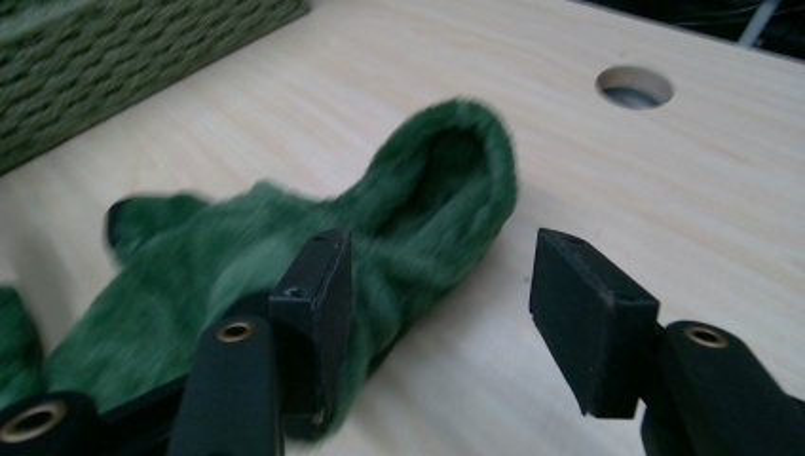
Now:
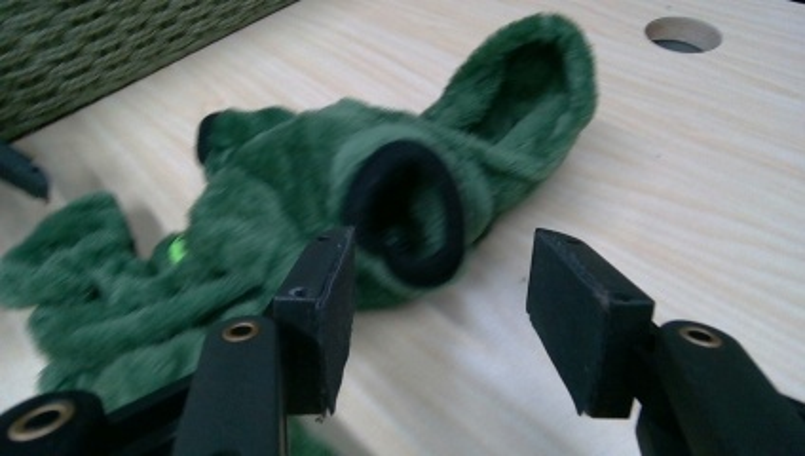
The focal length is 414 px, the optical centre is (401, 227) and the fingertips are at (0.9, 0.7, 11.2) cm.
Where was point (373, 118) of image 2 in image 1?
[272, 221]
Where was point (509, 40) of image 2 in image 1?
[426, 125]
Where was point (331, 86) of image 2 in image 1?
[268, 147]
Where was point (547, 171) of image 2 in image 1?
[462, 274]
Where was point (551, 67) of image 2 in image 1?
[474, 151]
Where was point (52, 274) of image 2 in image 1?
out of view
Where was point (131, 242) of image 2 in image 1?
[33, 340]
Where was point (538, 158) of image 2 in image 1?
[449, 264]
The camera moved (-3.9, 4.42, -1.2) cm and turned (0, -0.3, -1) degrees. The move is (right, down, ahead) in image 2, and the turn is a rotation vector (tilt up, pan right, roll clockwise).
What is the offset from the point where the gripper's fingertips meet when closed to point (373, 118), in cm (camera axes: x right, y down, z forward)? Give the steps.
Same point in image 1: (272, 221)
Lens distortion: small
Corrected for the turn = (272, 221) rotated by (0, 0.3, 1) degrees = (274, 219)
Parallax in y = 219 - 118 = 101 px
Pixels from centre = 219 - 227 = -8 px
Depth = (focal length * move down - pixels from centre * move ahead) / parallax = (414 * 4.42 - (-8) * (-1.2)) / 101 = (1829.88 - 9.6) / 101 = 1820.28 / 101 = 18.0 cm
Right of the camera = (x - centre x) * depth / focal length = (373 - 401) * 18.0 / 414 = -1.2 cm
Down from the camera = (y - centre y) * depth / focal length = (118 - 227) * 18.0 / 414 = -4.7 cm
Offset = (right, down, depth) - fingertips = (-1.2, -4.7, 18.0) - (0.9, 0.7, 11.2) = (-2.1, -5.4, 6.8) cm
If I closed now, would that point be between the fingertips? no
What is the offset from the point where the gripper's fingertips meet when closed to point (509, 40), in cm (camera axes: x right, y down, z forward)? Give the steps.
Same point in image 1: (426, 125)
Lens distortion: small
Corrected for the turn = (426, 125) rotated by (0, 0.3, 1) degrees = (430, 125)
Parallax in y = 125 - 40 = 85 px
Pixels from centre = 125 - 227 = -102 px
Depth = (focal length * move down - pixels from centre * move ahead) / parallax = (414 * 4.42 - (-102) * (-1.2)) / 85 = (1829.88 - 122.4) / 85 = 1707.48 / 85 = 20.1 cm
Right of the camera = (x - centre x) * depth / focal length = (509 - 401) * 20.1 / 414 = 5.2 cm
Down from the camera = (y - centre y) * depth / focal length = (40 - 227) * 20.1 / 414 = -9.1 cm
Offset = (right, down, depth) - fingertips = (5.2, -9.1, 20.1) - (0.9, 0.7, 11.2) = (4.3, -9.8, 8.9) cm
If I closed now, would that point be between the fingertips? no
